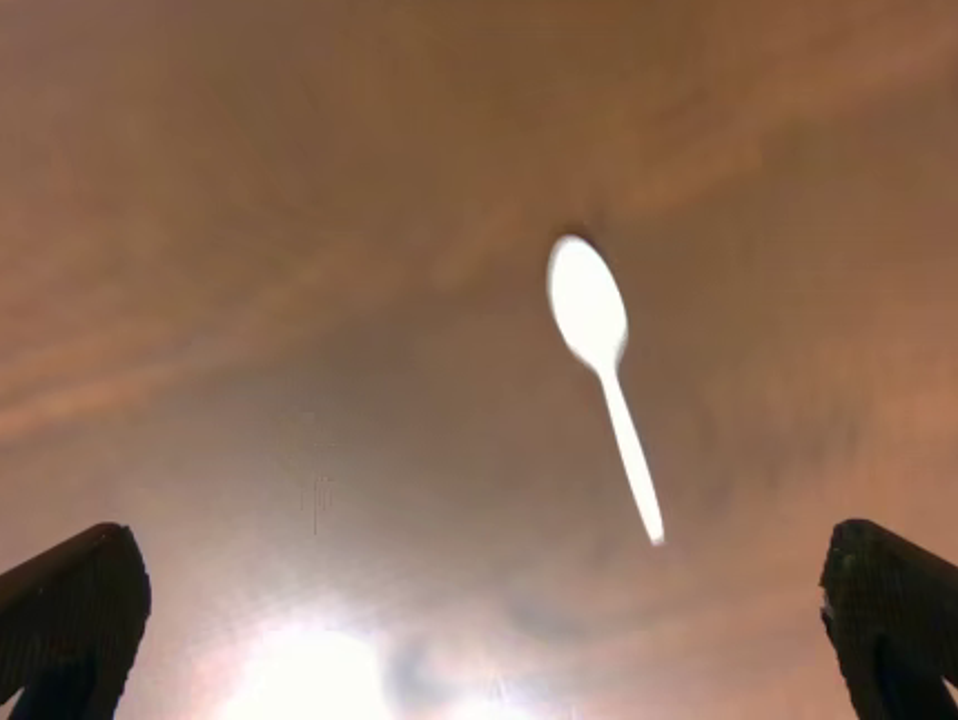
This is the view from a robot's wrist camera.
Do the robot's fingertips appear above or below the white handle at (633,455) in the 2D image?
Below
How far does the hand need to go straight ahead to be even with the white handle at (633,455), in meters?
0.27 m
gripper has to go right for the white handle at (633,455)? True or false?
True
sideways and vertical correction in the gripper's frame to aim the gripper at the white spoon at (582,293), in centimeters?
6 cm to the right, then 9 cm down
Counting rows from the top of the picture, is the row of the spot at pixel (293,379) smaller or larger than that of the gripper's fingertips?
Smaller
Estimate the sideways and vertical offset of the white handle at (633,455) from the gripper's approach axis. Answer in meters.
0.09 m to the right, then 0.17 m down
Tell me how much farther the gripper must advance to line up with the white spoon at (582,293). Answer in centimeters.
31 cm
